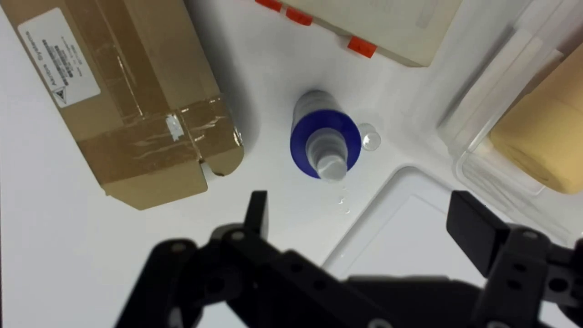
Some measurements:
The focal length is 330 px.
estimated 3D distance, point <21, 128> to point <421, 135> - 44.0 centimetres
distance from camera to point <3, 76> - 34.7 centimetres
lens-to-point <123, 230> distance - 40.8 centimetres
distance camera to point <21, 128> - 36.6 centimetres
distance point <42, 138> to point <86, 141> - 9.0 centimetres
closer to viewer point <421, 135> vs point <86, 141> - Point <86, 141>
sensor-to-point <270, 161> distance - 37.9 centimetres
